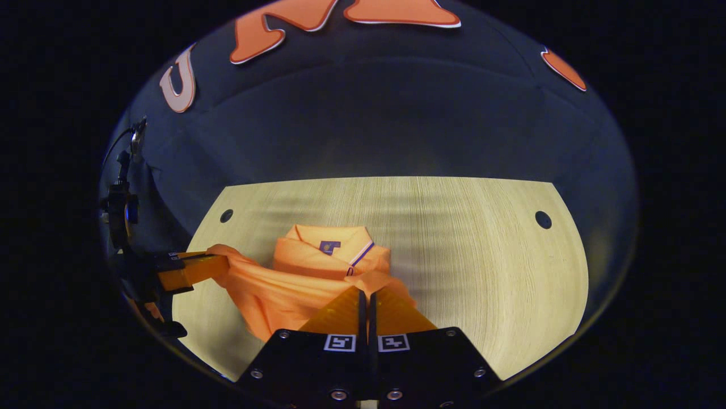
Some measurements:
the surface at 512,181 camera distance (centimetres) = 36
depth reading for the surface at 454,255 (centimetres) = 28
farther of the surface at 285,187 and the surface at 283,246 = surface at 285,187
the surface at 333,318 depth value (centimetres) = 9
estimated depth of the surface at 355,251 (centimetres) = 30
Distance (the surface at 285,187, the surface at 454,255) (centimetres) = 44
